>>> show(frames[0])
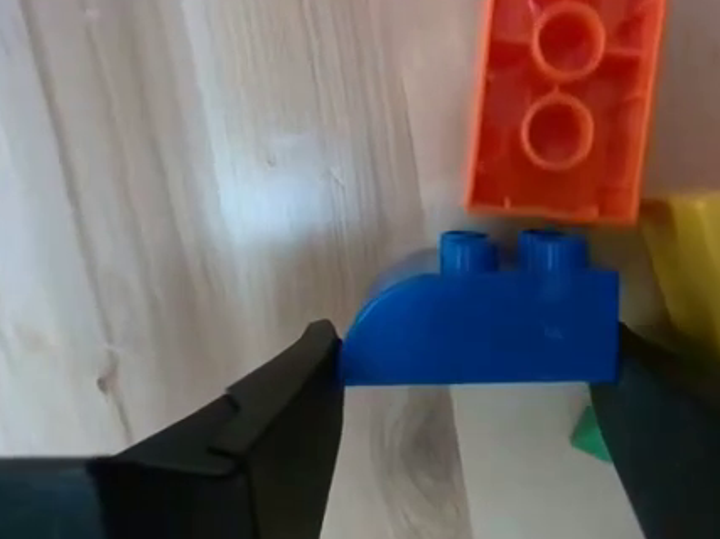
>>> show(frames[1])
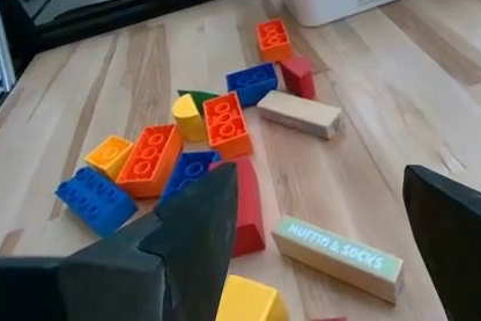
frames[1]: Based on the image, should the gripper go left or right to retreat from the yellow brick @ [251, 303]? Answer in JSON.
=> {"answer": "right"}
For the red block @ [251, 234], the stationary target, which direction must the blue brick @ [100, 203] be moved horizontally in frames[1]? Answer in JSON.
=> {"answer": "right"}
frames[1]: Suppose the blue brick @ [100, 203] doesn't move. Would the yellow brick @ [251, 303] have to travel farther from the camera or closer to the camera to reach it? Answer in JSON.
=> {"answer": "farther"}
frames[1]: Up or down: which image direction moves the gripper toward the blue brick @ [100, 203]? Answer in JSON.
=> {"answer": "down"}
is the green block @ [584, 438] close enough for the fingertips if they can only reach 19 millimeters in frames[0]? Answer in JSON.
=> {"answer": false}
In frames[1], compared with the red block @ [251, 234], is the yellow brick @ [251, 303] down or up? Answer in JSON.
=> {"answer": "down"}
